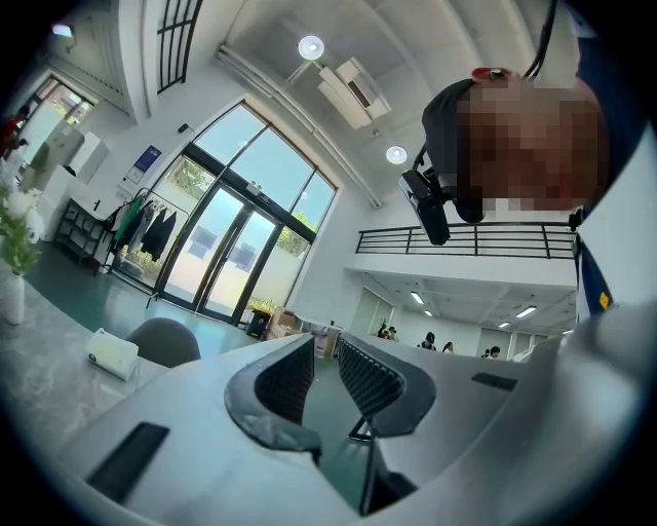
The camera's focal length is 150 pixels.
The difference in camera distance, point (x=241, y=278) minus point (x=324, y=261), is -1.04m.
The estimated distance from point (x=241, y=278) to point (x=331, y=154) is 3.99m.
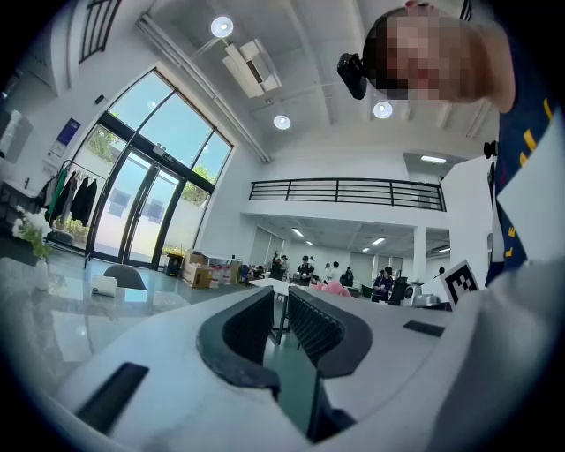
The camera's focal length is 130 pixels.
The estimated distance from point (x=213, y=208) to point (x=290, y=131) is 4.05m.
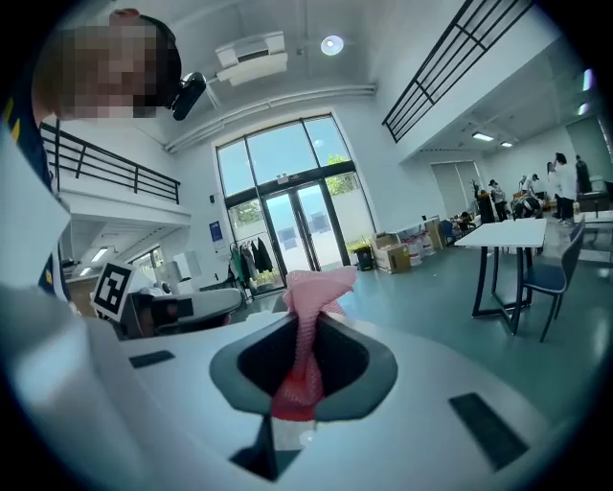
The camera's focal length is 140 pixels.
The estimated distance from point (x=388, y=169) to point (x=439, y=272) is 2.80m.
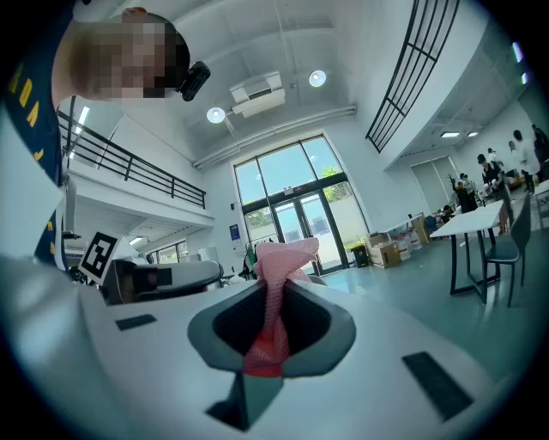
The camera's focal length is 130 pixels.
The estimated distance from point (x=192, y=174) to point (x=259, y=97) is 3.33m.
